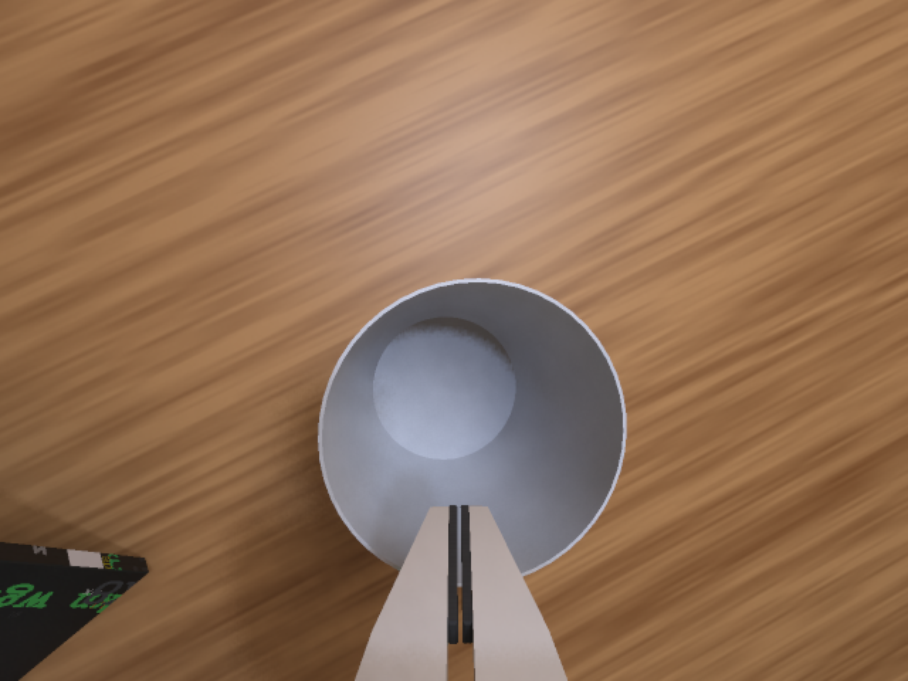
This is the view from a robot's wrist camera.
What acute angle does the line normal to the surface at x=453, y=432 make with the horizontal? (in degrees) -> About 90 degrees.
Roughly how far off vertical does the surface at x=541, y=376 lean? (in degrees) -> About 12 degrees.
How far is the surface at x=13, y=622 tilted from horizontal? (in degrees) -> About 51 degrees.
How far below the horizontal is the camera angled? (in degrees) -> About 82 degrees.
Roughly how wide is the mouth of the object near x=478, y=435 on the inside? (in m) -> About 0.085m.
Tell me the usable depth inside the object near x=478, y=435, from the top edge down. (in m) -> About 0.084m.
